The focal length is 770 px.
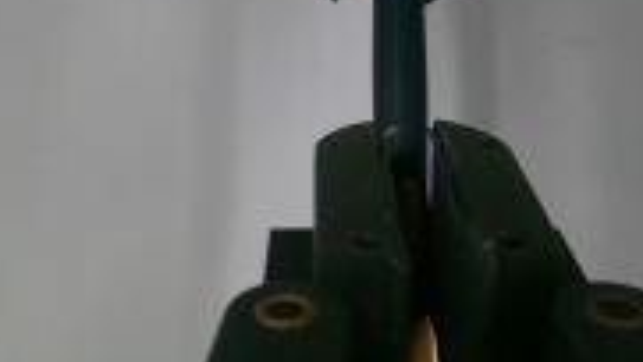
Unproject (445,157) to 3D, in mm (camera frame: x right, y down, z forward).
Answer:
(15, -3, 94)

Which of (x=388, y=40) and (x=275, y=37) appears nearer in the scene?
(x=388, y=40)

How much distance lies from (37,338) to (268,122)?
7.8 cm

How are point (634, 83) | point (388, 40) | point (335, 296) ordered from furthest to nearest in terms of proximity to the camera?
point (634, 83)
point (388, 40)
point (335, 296)

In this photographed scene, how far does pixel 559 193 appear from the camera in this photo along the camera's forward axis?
0.591 ft

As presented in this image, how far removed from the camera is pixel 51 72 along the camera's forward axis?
200 mm

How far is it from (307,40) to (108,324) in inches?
3.36

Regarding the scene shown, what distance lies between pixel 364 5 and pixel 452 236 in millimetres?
117

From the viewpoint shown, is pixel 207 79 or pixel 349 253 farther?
pixel 207 79

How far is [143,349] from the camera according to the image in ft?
0.619

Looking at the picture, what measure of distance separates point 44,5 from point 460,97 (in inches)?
4.39

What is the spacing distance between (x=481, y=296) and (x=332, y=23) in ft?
0.416

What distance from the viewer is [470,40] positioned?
0.187m

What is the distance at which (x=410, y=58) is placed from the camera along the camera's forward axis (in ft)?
0.318

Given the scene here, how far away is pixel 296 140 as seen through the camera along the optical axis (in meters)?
0.190

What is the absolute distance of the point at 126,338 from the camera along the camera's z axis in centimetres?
19.0

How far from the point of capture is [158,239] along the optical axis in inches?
7.54

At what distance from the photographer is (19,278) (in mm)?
195

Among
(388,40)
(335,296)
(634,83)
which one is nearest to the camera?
(335,296)

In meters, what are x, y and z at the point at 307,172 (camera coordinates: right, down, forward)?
(-0.003, -0.002, 0.188)

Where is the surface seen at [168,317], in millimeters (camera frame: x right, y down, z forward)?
(-37, 33, 189)

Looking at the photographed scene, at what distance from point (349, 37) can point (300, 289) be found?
0.413ft
